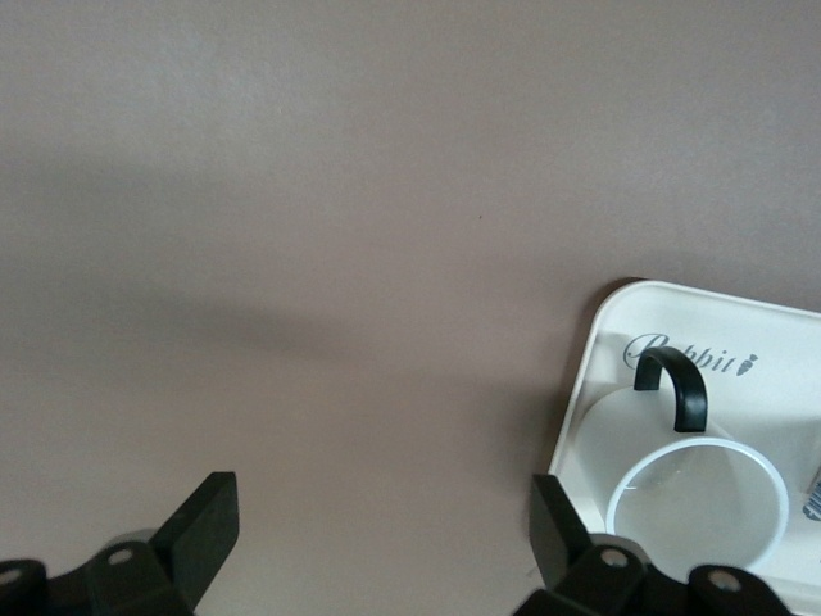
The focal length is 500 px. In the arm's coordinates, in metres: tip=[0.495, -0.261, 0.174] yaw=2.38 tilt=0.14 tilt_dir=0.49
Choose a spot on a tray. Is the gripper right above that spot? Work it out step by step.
Tray: at (757, 349)
Spot straight below the gripper: (410, 347)
Error right in the picture ≈ 0.229 m
Error up in the picture ≈ -0.003 m
Picture right, in the arm's axes = (cos(yaw), sin(yaw)) = (cos(2.38), sin(2.38)) = (-0.724, 0.690)
Picture up, in the arm's axes = (-sin(yaw), cos(yaw)) = (-0.690, -0.724)
Move = error right · picture right + error up · picture up = 0.229 · (-0.724, 0.690) + (-0.003) · (-0.690, -0.724) = (-0.164, 0.160) m
Target = tip + move = (0.495, -0.261) + (-0.164, 0.160) = (0.331, -0.101) m
Distance to move = √((-0.164)² + 0.160²) = 0.229 m
Lined up (within 0.02 m)? 0.229 ≥ 0.02, so no
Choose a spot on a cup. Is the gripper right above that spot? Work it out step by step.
Cup: at (680, 488)
Spot straight below the gripper: (410, 347)
Error right in the picture ≈ 0.186 m
Error up in the picture ≈ -0.101 m
Picture right, in the arm's axes = (cos(yaw), sin(yaw)) = (cos(2.38), sin(2.38)) = (-0.724, 0.690)
Picture up, in the arm's axes = (-sin(yaw), cos(yaw)) = (-0.690, -0.724)
Move = error right · picture right + error up · picture up = 0.186 · (-0.724, 0.690) + (-0.101) · (-0.690, -0.724) = (-0.065, 0.201) m
Target = tip + move = (0.495, -0.261) + (-0.065, 0.201) = (0.430, -0.060) m
Distance to move = √((-0.065)² + 0.201²) = 0.211 m
Lined up (within 0.02 m)? 0.211 ≥ 0.02, so no
